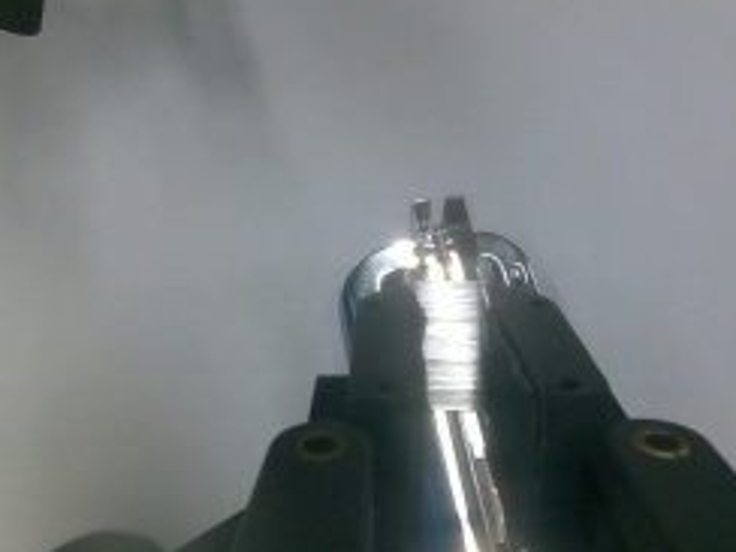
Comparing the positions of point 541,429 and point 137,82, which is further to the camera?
point 137,82

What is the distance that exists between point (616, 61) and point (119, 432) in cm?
21.9

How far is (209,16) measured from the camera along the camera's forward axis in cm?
27.7

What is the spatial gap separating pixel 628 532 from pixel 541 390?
0.061ft

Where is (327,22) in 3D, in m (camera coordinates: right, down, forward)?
(-0.016, -0.103, 0.271)

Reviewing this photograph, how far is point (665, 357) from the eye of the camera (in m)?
0.19

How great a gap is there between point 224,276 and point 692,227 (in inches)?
5.98

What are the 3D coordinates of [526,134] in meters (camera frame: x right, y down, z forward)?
(0.057, -0.051, 0.235)

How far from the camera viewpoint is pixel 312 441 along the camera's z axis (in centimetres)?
7.0

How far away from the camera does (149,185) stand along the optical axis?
23.1 cm

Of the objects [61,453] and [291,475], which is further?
[61,453]

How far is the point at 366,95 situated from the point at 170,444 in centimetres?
14.3

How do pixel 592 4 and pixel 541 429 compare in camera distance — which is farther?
pixel 592 4

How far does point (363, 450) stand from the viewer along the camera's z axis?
6.7 cm

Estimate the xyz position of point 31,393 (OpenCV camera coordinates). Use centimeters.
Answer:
(-9.8, 3.4, 19.3)

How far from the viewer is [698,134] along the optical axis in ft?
0.76

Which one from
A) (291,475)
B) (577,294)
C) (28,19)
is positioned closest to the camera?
(291,475)

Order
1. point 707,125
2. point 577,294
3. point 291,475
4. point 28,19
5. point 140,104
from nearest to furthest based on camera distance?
point 291,475
point 28,19
point 577,294
point 707,125
point 140,104

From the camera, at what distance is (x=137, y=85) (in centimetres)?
25.7

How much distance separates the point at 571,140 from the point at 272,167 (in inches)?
4.17

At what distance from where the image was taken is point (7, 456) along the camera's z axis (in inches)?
7.21

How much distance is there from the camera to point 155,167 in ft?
0.77

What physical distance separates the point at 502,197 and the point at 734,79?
0.11 m
